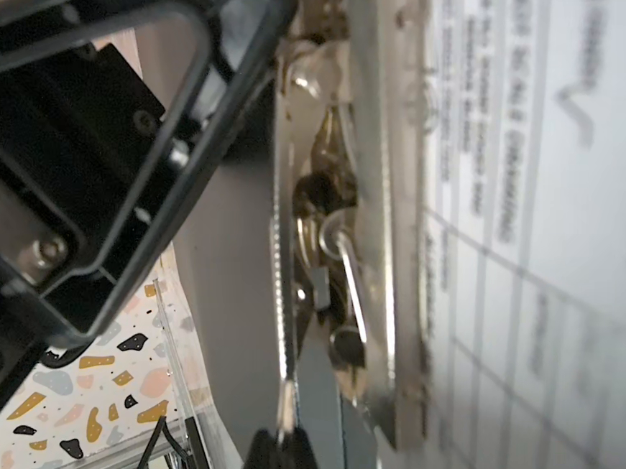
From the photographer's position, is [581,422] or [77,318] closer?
[581,422]

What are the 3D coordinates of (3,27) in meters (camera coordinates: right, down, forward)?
(-0.048, -0.030, 0.068)

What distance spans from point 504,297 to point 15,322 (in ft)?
0.31

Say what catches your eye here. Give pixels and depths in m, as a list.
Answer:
- metal spine clip (384, 126): 0.058 m

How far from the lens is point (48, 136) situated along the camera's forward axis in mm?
91

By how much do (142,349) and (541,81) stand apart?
781mm

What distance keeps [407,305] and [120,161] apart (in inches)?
2.69

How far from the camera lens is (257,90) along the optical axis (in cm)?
7.3

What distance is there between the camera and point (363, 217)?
0.07 meters

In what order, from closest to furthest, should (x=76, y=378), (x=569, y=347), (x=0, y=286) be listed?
1. (x=569, y=347)
2. (x=0, y=286)
3. (x=76, y=378)

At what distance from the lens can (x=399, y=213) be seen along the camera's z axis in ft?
0.20

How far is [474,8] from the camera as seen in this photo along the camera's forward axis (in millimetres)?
44

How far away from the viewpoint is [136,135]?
4.20 inches

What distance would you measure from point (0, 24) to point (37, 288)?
4.7 centimetres

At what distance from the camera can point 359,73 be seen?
0.196 feet

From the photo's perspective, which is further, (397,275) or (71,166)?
(71,166)

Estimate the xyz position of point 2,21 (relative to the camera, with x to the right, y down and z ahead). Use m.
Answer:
(-0.046, -0.030, 0.066)

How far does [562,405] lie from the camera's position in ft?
0.16
